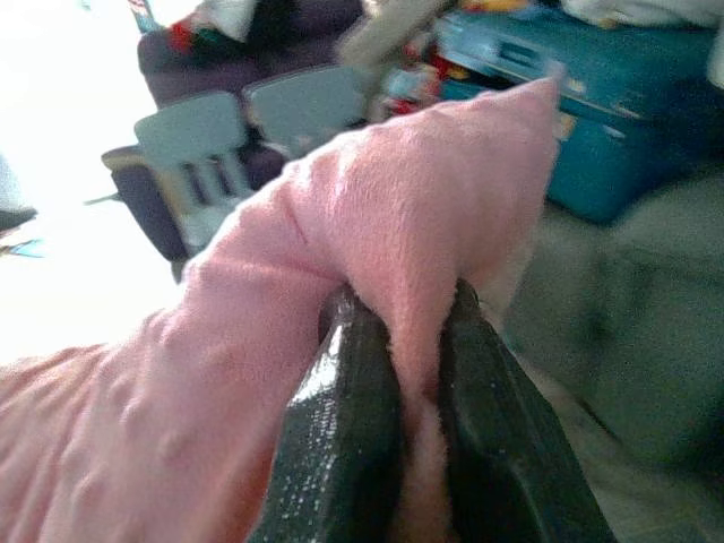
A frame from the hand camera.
> At what distance from the camera does the point at 404,465 appear?
a. 0.101 meters
b. 0.062 meters
c. 0.166 meters
b.
> Tell me the distance from the camera to the point at 450,170.
a. 0.182 meters
b. 0.093 meters
b.
> Distance, the point at 596,451 to the point at 220,275?
a. 2.652 meters
b. 1.342 meters
c. 1.886 meters
d. 0.954 meters
d.
> Estimate the camera's range to the point at 220,275.
a. 0.052 meters
b. 0.111 meters
b.
